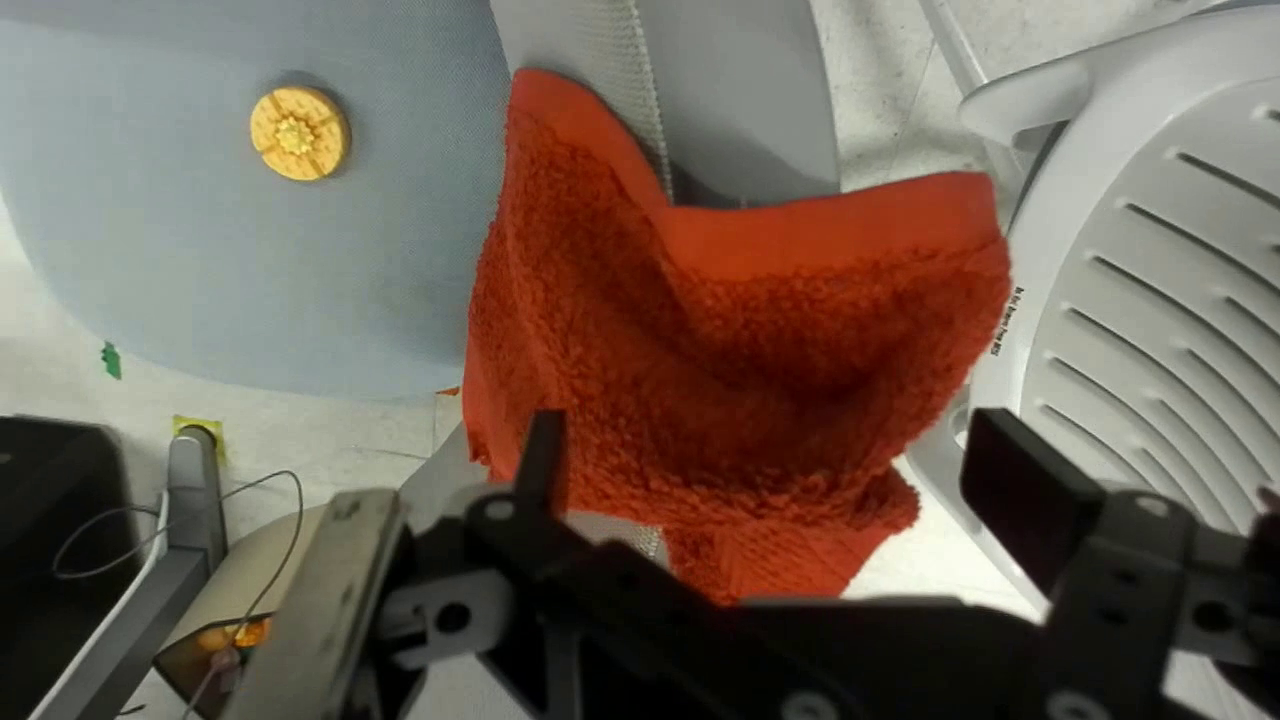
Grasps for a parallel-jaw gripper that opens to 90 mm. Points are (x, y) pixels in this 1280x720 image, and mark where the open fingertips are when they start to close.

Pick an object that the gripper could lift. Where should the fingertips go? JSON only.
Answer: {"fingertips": [[276, 77], [333, 184]]}

